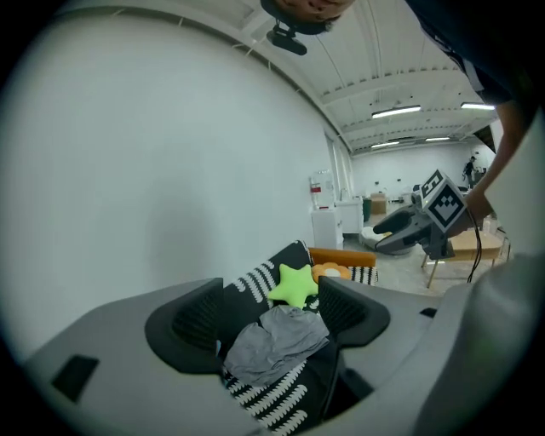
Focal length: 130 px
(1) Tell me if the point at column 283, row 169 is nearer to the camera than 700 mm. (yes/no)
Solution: No
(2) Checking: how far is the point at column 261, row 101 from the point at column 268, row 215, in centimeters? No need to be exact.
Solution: 100
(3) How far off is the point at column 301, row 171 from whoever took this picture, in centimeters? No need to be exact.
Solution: 131
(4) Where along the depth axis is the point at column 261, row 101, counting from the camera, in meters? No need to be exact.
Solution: 0.91
